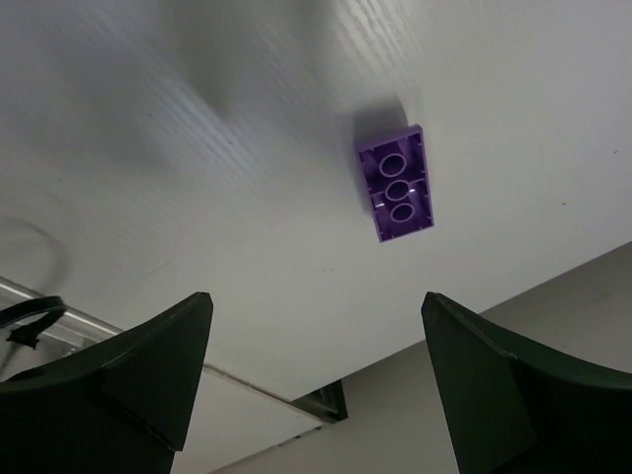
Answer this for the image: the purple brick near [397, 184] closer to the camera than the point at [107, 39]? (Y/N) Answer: N.
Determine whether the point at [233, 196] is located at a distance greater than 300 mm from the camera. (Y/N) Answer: N.
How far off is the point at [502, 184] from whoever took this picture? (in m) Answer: 0.231 m.
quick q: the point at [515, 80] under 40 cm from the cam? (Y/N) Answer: Y.
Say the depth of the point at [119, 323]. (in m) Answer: 0.267 m.
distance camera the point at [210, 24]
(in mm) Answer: 149 mm.
